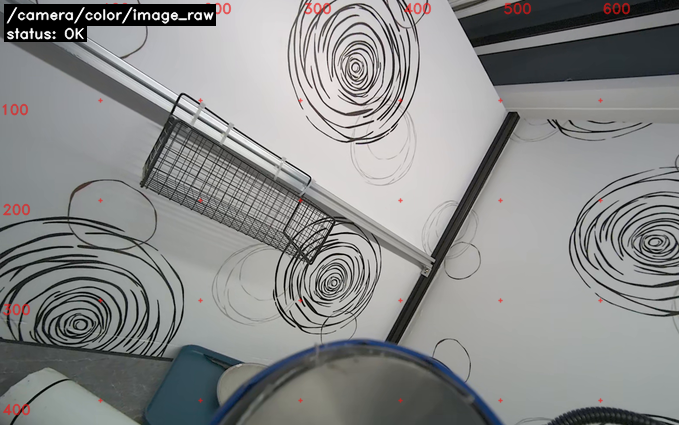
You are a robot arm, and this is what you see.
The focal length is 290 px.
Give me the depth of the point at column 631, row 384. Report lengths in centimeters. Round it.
51 centimeters
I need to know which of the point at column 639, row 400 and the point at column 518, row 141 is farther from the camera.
the point at column 518, row 141
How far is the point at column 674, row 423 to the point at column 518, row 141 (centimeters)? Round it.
71 centimeters
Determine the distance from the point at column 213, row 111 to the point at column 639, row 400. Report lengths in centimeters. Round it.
94 centimeters
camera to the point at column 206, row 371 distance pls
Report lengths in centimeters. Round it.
59 centimeters
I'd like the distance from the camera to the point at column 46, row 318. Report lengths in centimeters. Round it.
50 centimeters
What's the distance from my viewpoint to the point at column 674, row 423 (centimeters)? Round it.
45 centimeters
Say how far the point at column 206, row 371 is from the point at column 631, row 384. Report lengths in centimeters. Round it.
84 centimeters
